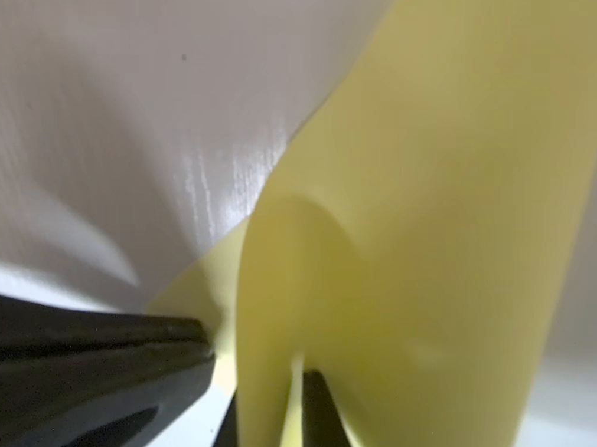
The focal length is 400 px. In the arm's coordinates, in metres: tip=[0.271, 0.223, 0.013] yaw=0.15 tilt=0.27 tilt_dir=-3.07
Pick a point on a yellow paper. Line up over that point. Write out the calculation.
Yellow paper: pixel (387, 236)
Going straight down, the gripper lands at: (276, 401)
Error right in the image ≈ 0.020 m
Error up in the image ≈ 0.045 m
Image right, in the arm's axes = (cos(yaw), sin(yaw)) = (cos(0.15), sin(0.15)) = (0.989, 0.149)
Image up, in the arm's axes = (-sin(yaw), cos(yaw)) = (-0.149, 0.989)
Move = error right · image right + error up · image up = 0.020 · (0.989, 0.149) + 0.045 · (-0.149, 0.989) = (0.013, 0.047) m
Goal = tip + move = (0.271, 0.223) + (0.013, 0.047) = (0.284, 0.270) m
Length of the move = √(0.013² + 0.047²) = 0.049 m
Lined up already (within 0.02 m)? 0.049 ≥ 0.02, so no
